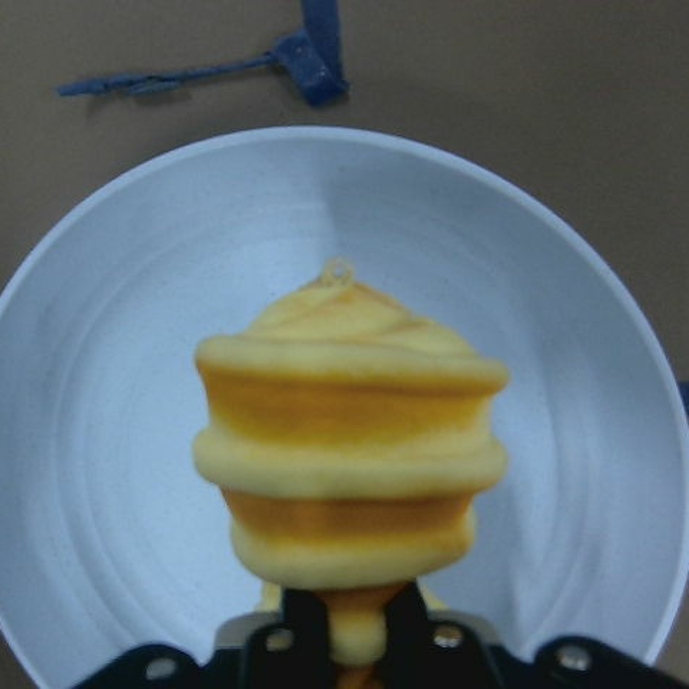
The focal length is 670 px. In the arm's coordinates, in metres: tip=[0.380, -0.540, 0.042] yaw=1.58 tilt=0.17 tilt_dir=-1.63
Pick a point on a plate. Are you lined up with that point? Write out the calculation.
Plate: at (96, 530)
Going straight down, the gripper lands at: (356, 516)
Gap right in the picture ≈ -0.083 m
Gap up in the picture ≈ -0.005 m
Picture right, in the arm's axes = (cos(yaw), sin(yaw)) = (cos(1.58), sin(1.58)) = (-0.009, 1.000)
Picture up, in the arm's axes = (-sin(yaw), cos(yaw)) = (-1.000, -0.009)
Move = gap right × picture right + gap up × picture up = -0.083 × (-0.009, 1.000) + (-0.005) × (-1.000, -0.009) = (0.006, -0.083) m
Target = tip + move = (0.380, -0.540) + (0.006, -0.083) = (0.386, -0.623) m
Distance to move = √(0.006² + (-0.083)²) = 0.083 m
Lined up (within 0.02 m)? 0.083 ≥ 0.02, so no
